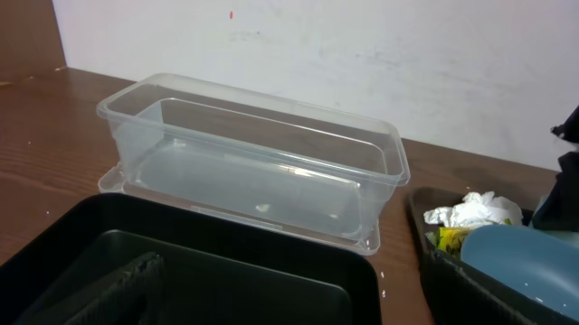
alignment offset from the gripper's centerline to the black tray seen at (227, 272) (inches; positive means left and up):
[2, -6]
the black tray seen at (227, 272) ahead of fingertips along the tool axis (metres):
0.13
